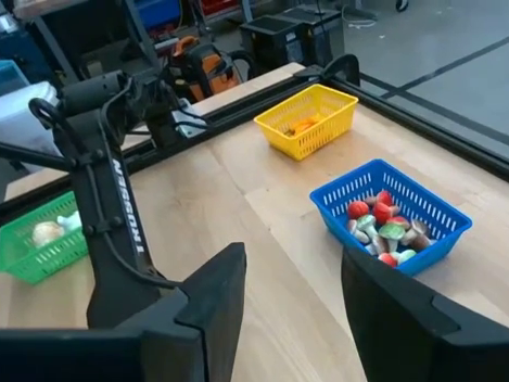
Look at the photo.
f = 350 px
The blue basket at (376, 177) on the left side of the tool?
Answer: no
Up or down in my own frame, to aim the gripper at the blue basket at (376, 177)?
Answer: down
